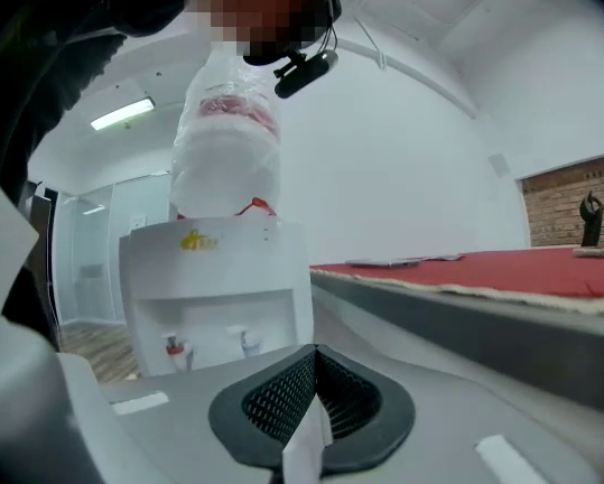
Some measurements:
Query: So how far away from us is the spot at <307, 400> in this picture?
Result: 8.1 centimeters
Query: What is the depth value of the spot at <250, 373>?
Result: 6.4 centimeters
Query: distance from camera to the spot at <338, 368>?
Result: 7.4 centimeters
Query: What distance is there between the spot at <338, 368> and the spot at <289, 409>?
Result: 3.6 centimeters
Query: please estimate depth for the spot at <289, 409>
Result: 6.6 centimeters
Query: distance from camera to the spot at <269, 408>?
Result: 5.5 centimeters
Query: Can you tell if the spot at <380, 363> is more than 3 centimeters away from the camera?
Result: yes
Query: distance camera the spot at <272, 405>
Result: 5.8 centimeters
